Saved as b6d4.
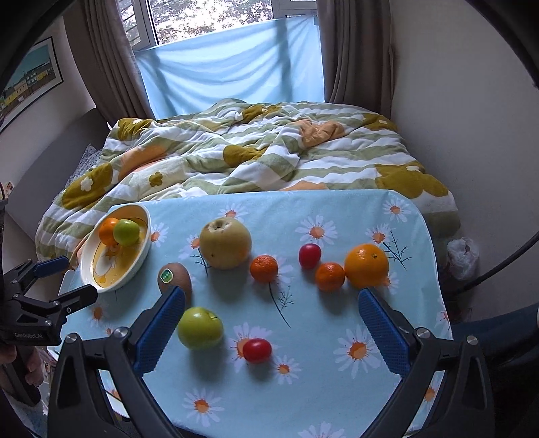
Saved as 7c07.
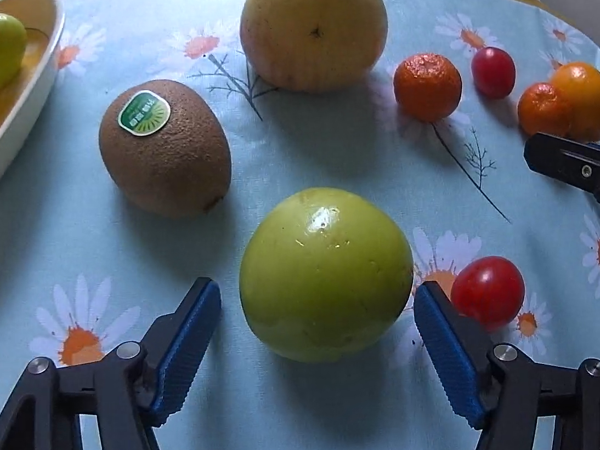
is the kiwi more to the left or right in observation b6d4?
left
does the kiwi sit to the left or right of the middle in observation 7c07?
left
